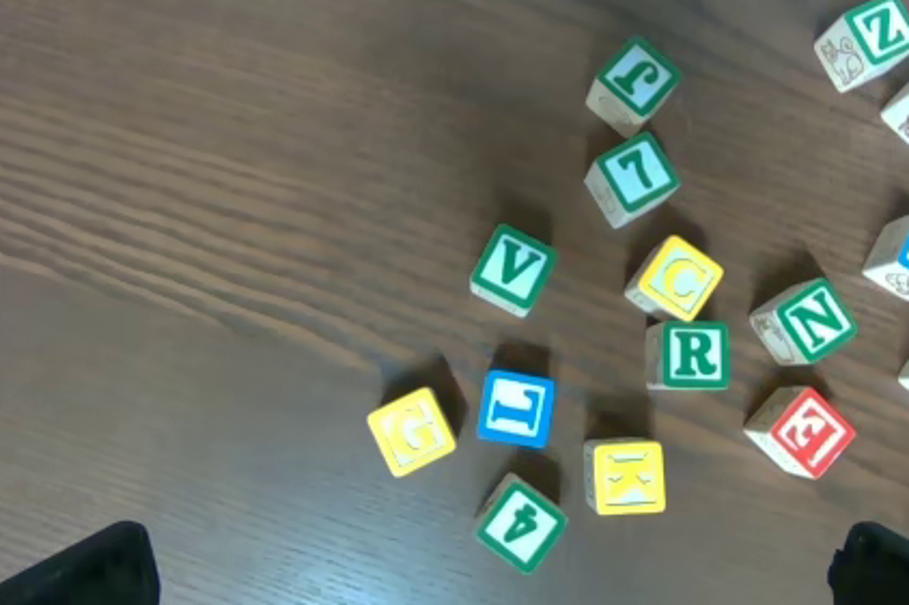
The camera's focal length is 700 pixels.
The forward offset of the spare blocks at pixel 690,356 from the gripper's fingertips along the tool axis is 20 cm.
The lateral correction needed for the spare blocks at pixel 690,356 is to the right.
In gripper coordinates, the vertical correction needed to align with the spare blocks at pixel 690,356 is 8 cm down.
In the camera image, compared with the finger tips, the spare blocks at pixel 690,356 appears higher.
